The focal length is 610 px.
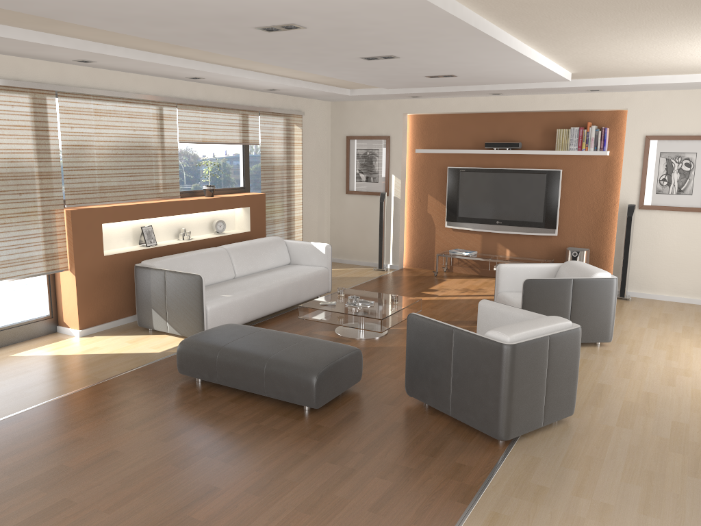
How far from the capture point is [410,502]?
3.11 metres

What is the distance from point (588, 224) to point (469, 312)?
2437mm

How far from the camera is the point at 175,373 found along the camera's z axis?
485 cm

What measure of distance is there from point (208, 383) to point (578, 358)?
269 centimetres

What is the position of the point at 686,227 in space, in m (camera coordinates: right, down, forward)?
(4.02, -0.42, 7.25)

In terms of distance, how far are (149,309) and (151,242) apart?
100 cm

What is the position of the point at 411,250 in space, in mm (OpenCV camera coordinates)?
(945, -195, 9364)

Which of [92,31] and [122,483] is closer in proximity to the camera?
[122,483]

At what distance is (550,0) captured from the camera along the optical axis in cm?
333

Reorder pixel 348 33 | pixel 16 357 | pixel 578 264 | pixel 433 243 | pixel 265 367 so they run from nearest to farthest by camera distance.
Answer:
pixel 348 33
pixel 265 367
pixel 16 357
pixel 578 264
pixel 433 243

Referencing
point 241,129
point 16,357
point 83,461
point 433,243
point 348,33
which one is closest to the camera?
point 83,461

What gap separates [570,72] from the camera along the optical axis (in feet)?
20.6

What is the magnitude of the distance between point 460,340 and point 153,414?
83.1 inches

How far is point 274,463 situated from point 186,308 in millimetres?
2459

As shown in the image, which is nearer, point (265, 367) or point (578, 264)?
point (265, 367)

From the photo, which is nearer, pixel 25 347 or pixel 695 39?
pixel 695 39

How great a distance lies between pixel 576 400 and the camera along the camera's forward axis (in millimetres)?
4424

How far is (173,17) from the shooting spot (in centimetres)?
349

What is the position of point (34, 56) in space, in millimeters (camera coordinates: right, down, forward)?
(-2636, -1722, 5066)

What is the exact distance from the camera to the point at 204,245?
281 inches

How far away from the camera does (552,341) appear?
379 centimetres

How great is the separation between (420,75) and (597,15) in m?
2.52

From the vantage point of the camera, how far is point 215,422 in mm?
3988
